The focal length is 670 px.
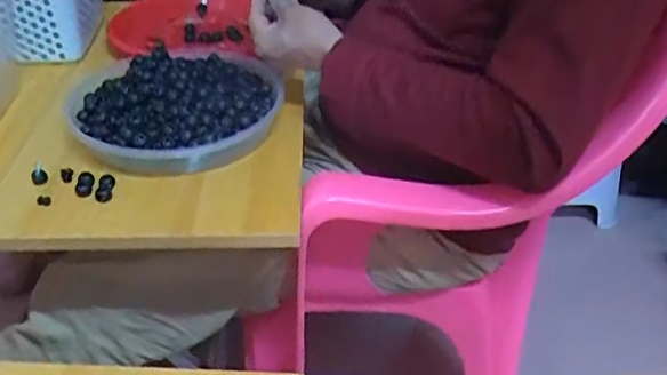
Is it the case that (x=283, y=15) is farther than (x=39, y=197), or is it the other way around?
(x=283, y=15)

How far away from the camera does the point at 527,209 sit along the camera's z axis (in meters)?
0.66

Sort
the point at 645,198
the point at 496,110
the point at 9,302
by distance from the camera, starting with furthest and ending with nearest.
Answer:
the point at 645,198, the point at 9,302, the point at 496,110

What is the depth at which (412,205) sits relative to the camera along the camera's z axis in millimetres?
654

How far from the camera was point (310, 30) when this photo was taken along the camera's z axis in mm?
693

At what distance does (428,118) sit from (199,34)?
1.386 feet

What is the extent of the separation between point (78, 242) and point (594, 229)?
3.531 ft

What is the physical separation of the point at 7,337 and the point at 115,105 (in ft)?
1.04

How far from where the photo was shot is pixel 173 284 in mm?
708

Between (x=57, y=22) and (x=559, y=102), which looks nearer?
(x=559, y=102)

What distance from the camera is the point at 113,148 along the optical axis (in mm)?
654

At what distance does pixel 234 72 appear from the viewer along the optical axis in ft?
2.52

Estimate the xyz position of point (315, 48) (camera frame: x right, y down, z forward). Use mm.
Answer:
(-19, -148, 712)

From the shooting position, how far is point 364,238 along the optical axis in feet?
2.39

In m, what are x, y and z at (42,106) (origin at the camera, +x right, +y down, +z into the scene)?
(-0.303, -0.084, 0.697)

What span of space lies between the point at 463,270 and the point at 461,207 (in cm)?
14.7

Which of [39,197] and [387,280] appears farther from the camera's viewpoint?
[387,280]

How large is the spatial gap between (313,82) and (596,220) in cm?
83.7

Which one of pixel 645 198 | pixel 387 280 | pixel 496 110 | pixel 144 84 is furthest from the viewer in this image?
pixel 645 198

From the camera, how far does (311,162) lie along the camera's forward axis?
783 millimetres

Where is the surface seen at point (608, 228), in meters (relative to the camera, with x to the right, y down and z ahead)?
(0.561, 0.083, 1.364)

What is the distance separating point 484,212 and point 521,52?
0.537 feet

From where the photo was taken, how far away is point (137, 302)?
2.372ft
